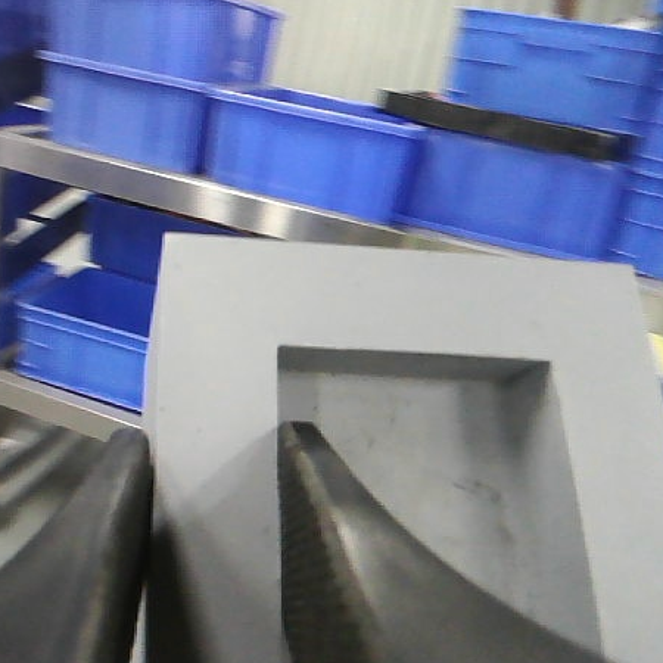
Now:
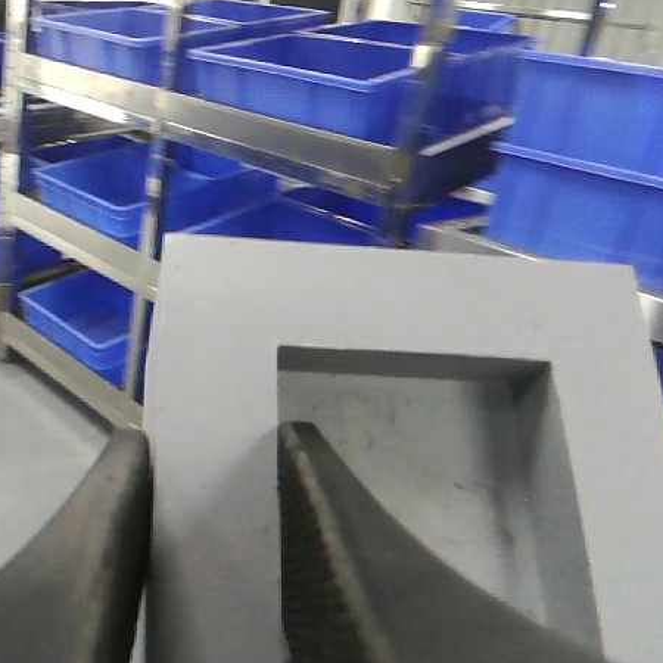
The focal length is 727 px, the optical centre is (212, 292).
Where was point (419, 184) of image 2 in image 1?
out of view
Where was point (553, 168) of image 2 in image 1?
[91, 73]
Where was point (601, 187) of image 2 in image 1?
[129, 87]
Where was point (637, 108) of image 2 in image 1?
[143, 15]
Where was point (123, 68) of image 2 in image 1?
out of view
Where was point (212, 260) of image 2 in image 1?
moved
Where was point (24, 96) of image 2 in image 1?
out of view
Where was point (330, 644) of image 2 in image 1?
on the gripper
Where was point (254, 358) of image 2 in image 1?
moved
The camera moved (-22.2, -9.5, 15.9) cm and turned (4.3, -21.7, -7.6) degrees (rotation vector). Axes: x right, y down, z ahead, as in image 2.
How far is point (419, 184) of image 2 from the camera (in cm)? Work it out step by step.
Match in image 1: out of view, so can't triangulate
Depth by eye ≈ 133.9 cm
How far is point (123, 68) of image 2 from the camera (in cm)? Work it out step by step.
Match in image 1: out of view, so can't triangulate
Depth by eye ≈ 181.8 cm
